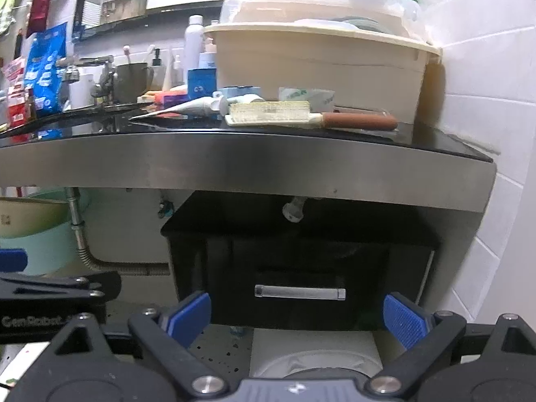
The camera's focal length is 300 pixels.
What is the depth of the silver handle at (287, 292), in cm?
48.1
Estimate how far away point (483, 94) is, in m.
0.359
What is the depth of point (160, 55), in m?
0.687
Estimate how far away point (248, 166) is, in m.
0.338
